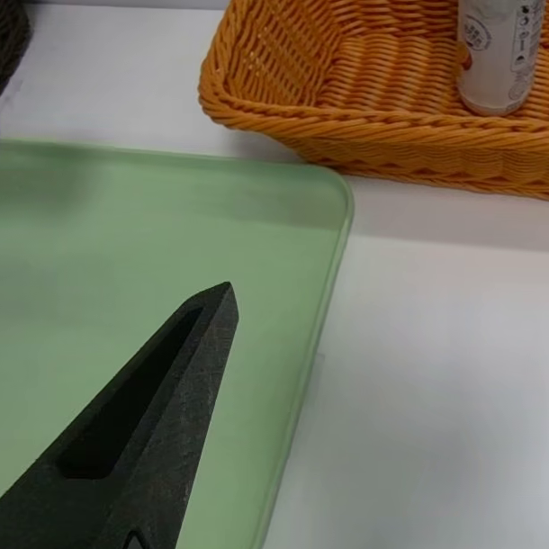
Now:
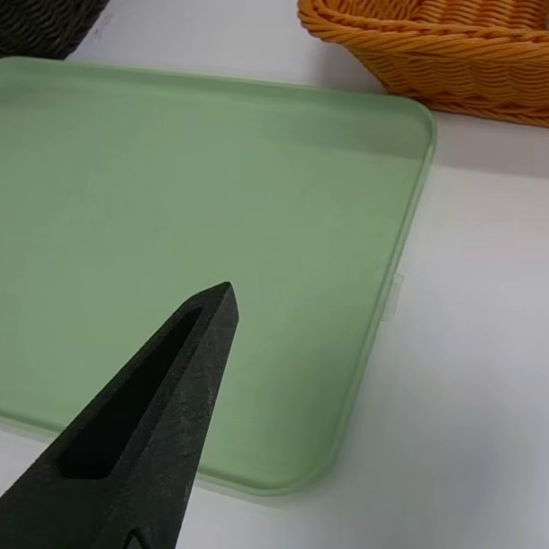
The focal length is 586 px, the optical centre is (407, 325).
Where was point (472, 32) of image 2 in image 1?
[373, 117]
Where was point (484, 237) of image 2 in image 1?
[404, 308]
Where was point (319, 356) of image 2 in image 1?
[242, 445]
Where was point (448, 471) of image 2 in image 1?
out of view
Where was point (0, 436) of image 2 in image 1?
out of view
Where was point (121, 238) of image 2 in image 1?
[39, 326]
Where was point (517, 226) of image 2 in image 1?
[436, 296]
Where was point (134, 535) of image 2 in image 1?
on the gripper
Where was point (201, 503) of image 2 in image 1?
out of view
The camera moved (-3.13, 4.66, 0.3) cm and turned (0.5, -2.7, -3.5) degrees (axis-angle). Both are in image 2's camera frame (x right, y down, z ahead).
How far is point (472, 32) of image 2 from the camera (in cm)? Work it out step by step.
In image 1: (373, 117)
Lens distortion: small
Without the rotation = (373, 117) rotated by (-0.5, 2.7, 3.5) degrees = (413, 122)
Disparity in y = 122 - 32 = 90 px
Pixels from centre = 122 - 325 = -203 px
Depth = (focal length * move down - pixels from centre * move ahead) / disparity = (586 * 4.66 - (-203) * 0.3) / 90 = (2730.76 - (-60.9)) / 90 = 2791.66 / 90 = 31.0 cm
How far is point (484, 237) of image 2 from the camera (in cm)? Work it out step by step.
In image 1: (404, 308)
Lens distortion: small
Without the rotation = (404, 308) rotated by (-0.5, 2.7, 3.5) degrees = (432, 314)
Disparity in y = 314 - 237 = 77 px
Pixels from centre = 314 - 325 = -11 px
Depth = (focal length * move down - pixels from centre * move ahead) / disparity = (586 * 4.66 - (-11) * 0.3) / 77 = (2730.76 - (-3.3)) / 77 = 2734.06 / 77 = 35.5 cm
